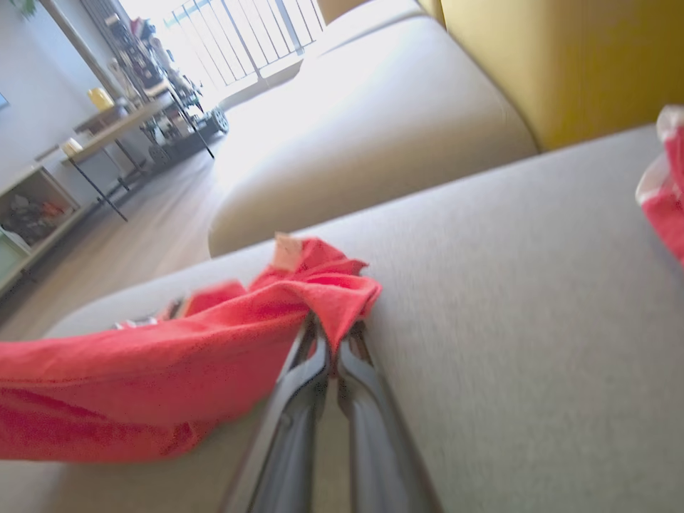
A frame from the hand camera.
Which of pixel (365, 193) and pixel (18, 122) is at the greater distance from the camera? pixel (18, 122)
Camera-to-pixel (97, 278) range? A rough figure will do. around 167 centimeters
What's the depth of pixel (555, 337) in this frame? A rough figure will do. around 19 centimeters
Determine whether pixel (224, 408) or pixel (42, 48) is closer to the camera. pixel (224, 408)
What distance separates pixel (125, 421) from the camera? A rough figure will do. around 19 centimeters
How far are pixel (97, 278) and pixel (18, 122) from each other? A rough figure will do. around 165 centimeters
